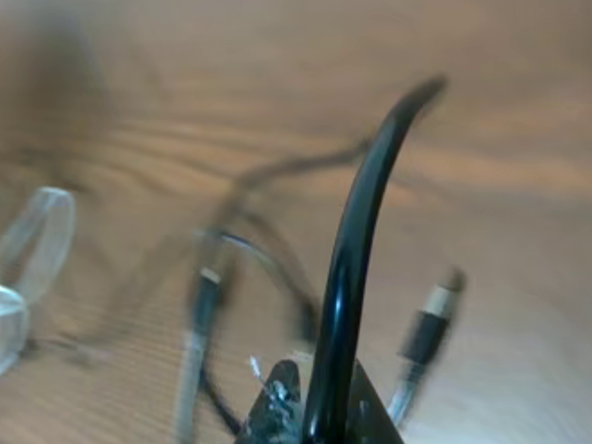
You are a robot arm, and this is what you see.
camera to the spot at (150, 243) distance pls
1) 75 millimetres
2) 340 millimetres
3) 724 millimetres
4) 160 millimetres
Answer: 2) 340 millimetres
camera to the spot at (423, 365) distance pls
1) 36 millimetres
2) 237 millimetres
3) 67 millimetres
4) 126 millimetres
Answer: 2) 237 millimetres
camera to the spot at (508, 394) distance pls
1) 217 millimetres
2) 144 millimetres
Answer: 1) 217 millimetres
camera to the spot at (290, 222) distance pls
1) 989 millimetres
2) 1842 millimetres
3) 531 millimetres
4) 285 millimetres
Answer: 4) 285 millimetres
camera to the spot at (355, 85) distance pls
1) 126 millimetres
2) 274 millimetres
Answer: 2) 274 millimetres
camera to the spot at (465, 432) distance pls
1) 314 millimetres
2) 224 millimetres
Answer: 2) 224 millimetres
